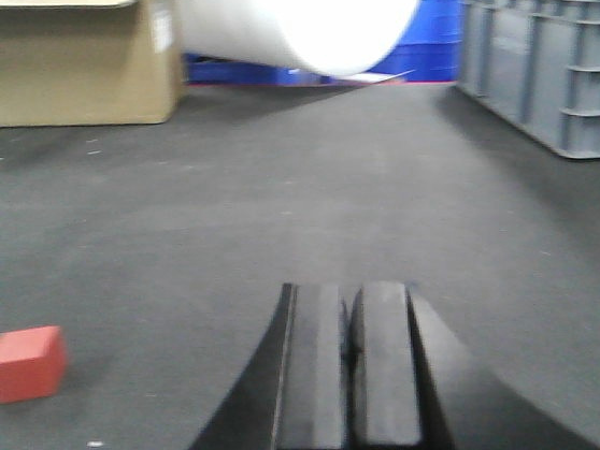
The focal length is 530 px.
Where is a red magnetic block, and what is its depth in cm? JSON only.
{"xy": [32, 353], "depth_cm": 37.1}
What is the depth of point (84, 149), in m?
0.901
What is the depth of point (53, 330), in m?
0.398
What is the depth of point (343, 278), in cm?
51.9
